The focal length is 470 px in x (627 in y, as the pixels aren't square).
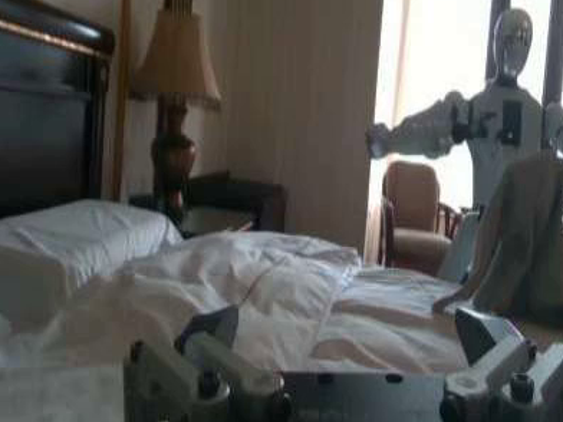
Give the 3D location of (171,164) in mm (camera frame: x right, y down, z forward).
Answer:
(-511, -171, 2265)

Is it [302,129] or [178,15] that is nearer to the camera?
[178,15]

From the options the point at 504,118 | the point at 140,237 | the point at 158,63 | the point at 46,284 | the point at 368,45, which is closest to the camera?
the point at 46,284

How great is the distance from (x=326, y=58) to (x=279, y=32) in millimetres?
407

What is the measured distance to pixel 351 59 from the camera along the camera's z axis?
11.714 ft

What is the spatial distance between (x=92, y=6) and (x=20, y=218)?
0.829 m

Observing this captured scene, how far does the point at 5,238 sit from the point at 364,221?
8.788 ft

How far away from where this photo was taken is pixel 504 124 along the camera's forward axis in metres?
1.805

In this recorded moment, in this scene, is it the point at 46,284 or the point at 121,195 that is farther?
the point at 121,195

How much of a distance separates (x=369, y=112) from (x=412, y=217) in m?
0.776

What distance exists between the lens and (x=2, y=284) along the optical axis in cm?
115.2

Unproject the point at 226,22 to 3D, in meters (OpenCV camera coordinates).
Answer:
(-0.400, -1.058, 3.454)

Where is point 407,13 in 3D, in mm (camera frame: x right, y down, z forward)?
(1235, -1450, 4373)

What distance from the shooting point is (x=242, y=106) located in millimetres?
3690

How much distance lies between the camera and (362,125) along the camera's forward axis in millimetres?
3552

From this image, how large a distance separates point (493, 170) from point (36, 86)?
1720mm

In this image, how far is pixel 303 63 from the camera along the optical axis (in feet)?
11.899

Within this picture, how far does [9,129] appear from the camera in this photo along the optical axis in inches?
61.28

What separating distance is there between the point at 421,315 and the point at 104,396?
33.99 inches

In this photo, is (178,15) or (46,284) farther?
(178,15)

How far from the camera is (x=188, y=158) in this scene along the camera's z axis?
2305 mm

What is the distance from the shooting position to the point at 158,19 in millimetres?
2224

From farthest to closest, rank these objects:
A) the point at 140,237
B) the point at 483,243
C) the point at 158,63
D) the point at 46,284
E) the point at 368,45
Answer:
the point at 368,45
the point at 158,63
the point at 140,237
the point at 483,243
the point at 46,284
